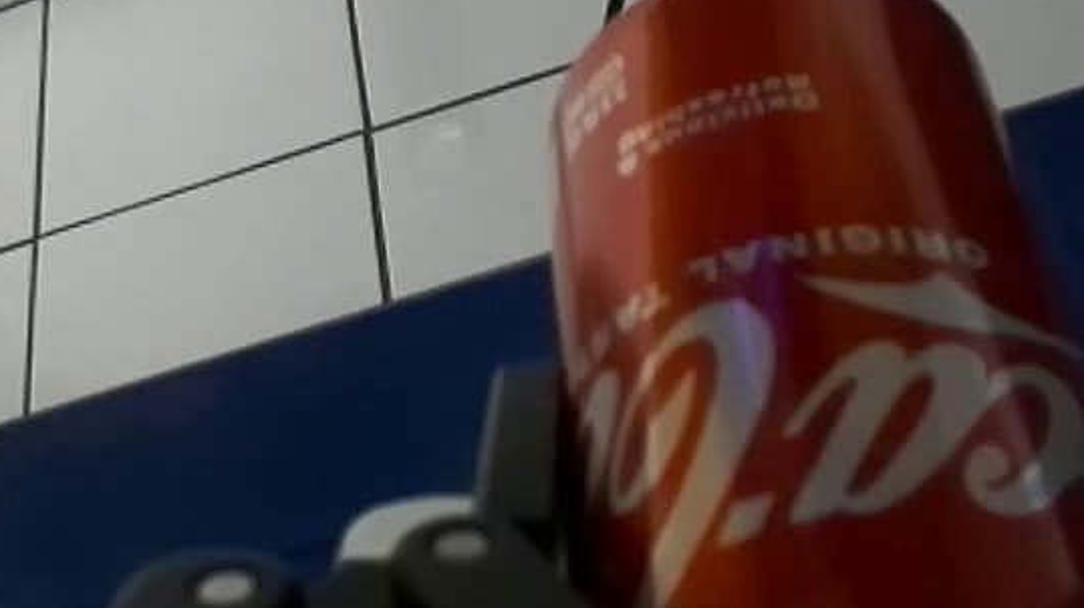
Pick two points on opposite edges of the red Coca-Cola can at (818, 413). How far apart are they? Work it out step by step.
Real size ≈ 5.0 cm
Edges: (584, 497), (1064, 325)
Size in pixels = √((1064 - 584)² + (497 - 325)²) = 510 px
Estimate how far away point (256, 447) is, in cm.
29.9
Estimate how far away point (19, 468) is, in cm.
31.3
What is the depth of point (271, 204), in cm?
80.7
